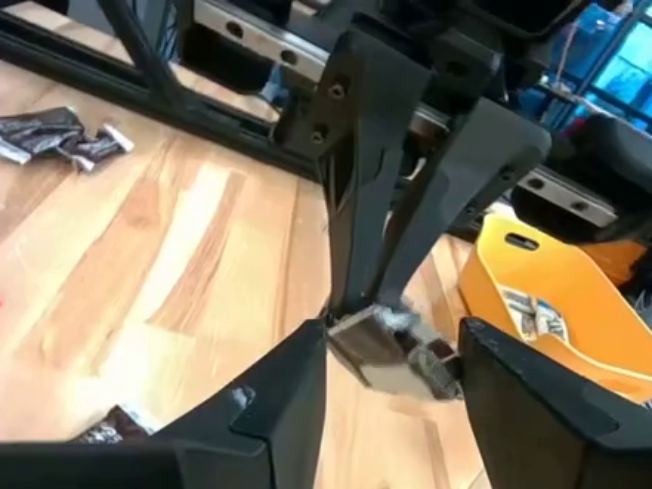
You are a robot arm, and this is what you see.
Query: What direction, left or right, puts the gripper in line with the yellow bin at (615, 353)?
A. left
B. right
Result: B
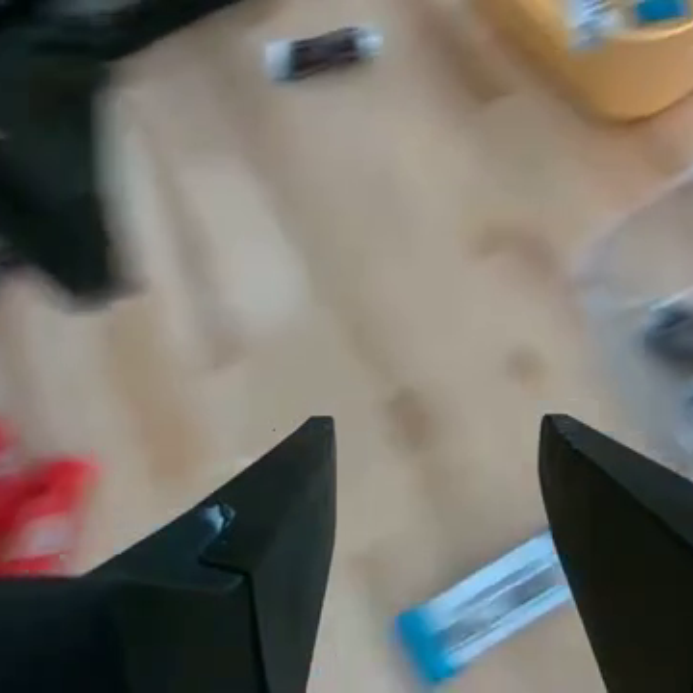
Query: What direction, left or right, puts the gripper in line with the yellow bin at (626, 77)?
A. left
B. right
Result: B
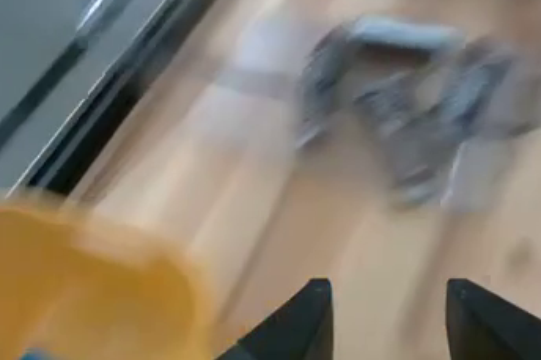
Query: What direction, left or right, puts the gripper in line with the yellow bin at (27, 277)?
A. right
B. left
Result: B
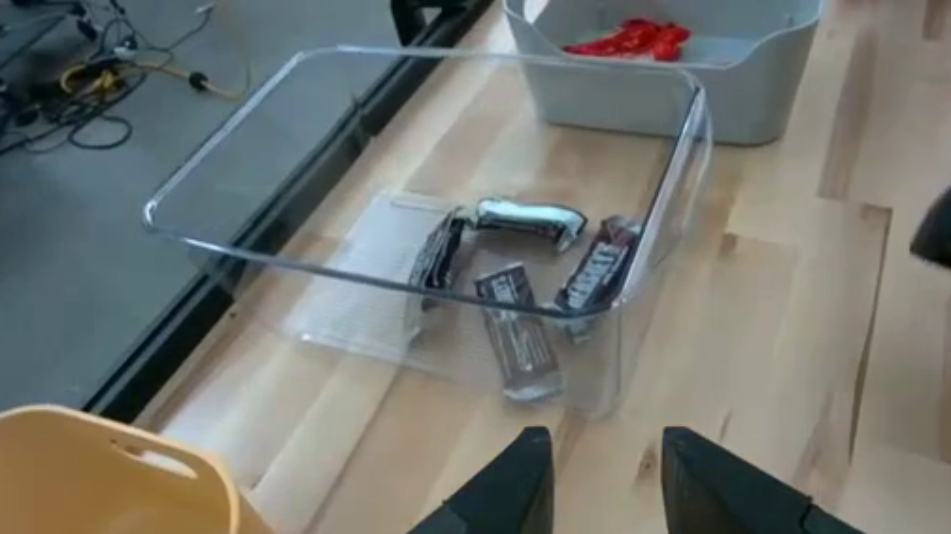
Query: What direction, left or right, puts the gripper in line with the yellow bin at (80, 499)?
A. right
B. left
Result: B
